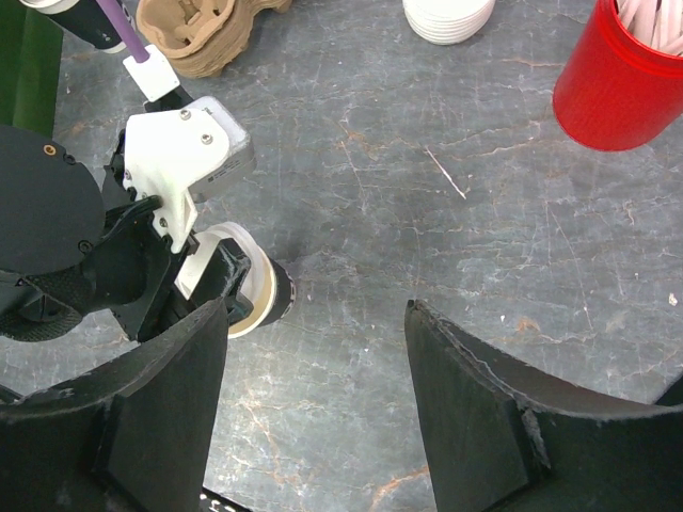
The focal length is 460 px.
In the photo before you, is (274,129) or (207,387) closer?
(207,387)

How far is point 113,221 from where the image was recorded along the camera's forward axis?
23.8 centimetres

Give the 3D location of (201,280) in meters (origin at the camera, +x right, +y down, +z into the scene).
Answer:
(-0.082, 0.014, 0.267)

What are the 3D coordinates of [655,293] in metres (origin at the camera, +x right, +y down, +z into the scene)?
(0.280, 0.034, 0.422)

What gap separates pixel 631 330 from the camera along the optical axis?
1.383 ft

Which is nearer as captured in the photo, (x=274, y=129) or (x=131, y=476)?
(x=131, y=476)

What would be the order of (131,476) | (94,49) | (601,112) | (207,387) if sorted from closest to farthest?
(131,476), (207,387), (601,112), (94,49)

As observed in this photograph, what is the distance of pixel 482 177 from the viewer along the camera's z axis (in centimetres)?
46.7

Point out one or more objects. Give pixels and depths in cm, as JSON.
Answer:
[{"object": "cup", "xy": [275, 290], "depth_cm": 38.7}]

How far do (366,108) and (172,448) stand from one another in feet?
1.505

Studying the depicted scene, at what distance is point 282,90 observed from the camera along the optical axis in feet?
1.720

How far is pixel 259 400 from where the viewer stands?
0.476 m

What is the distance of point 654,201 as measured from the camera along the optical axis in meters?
0.434

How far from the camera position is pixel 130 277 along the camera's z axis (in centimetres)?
25.0

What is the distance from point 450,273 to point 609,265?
0.142 m

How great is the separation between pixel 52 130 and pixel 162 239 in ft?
1.514

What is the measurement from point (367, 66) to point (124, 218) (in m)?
0.359

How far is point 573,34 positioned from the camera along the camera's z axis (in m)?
0.470
